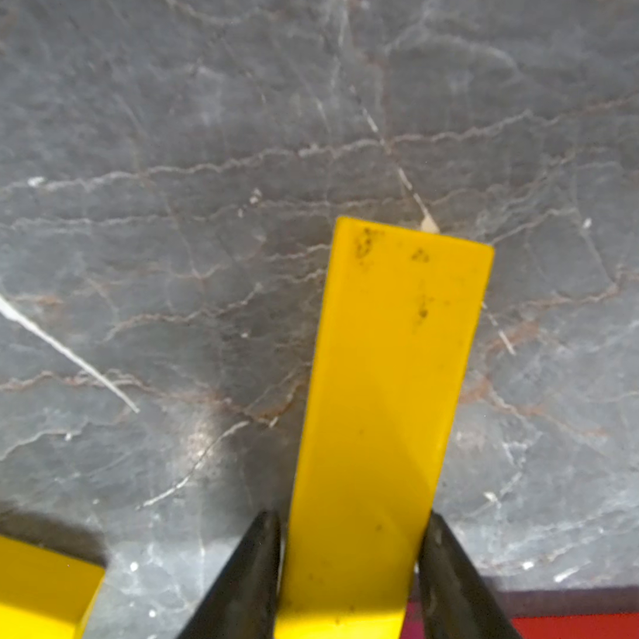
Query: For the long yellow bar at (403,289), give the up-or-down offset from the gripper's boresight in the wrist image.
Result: Up 5.9 centimeters
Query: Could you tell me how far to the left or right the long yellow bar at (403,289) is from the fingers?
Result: Right 0.7 centimeters
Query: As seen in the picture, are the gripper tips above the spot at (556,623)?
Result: Yes
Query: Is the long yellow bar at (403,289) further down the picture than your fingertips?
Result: No
